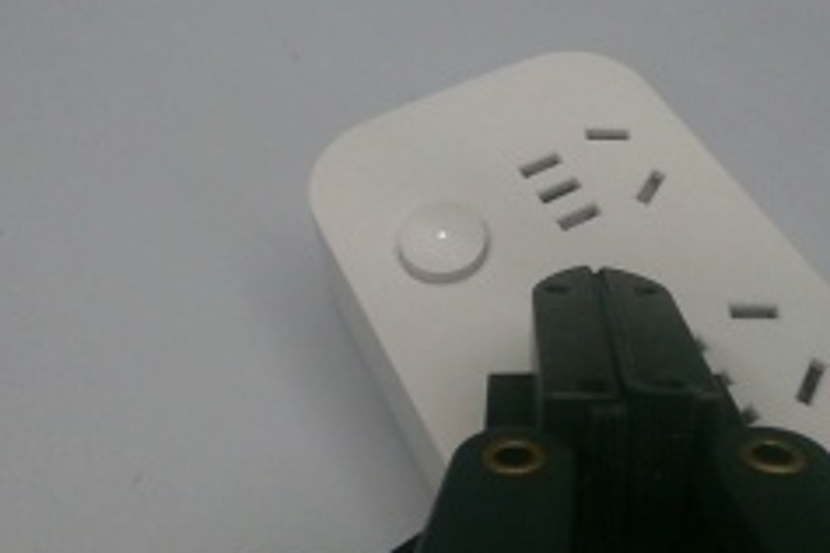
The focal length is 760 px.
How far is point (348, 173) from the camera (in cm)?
13.4
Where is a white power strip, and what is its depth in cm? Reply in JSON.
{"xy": [534, 173], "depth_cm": 13.6}
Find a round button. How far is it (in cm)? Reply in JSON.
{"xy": [443, 236], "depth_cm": 12.5}
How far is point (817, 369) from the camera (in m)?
0.118
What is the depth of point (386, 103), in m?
0.188
